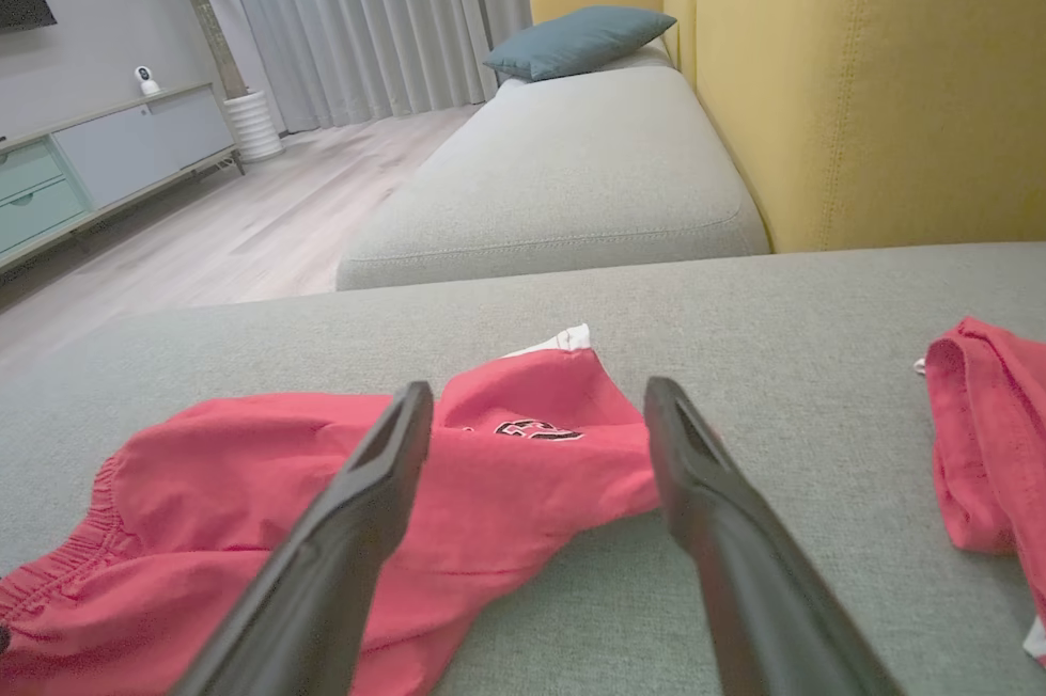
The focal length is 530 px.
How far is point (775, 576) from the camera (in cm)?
6.5
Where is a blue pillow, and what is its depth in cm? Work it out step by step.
Pixel: (578, 41)
Edges: (496, 73), (663, 12)
Size in pixels = √((663 − 496)² + (73 − 12)²) = 178 px
Real size ≈ 54.1 cm
Depth = focal length × real size / size in pixels = 530 × 54.1 / 178 = 161.1 cm
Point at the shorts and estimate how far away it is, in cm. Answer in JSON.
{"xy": [275, 504], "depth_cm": 21.2}
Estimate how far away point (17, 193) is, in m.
1.841
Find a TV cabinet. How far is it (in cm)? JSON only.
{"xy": [6, 194], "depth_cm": 180.4}
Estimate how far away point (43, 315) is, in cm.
169.4
